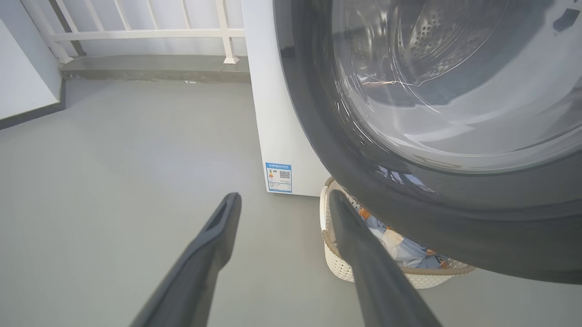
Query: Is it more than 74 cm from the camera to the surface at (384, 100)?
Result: No
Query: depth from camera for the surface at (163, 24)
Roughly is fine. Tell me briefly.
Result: The distance from the camera to the surface at (163, 24) is 113 cm.
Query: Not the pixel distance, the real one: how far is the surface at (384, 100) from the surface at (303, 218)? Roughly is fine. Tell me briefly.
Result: As the crow flies, the surface at (384, 100) to the surface at (303, 218) is 34 cm.
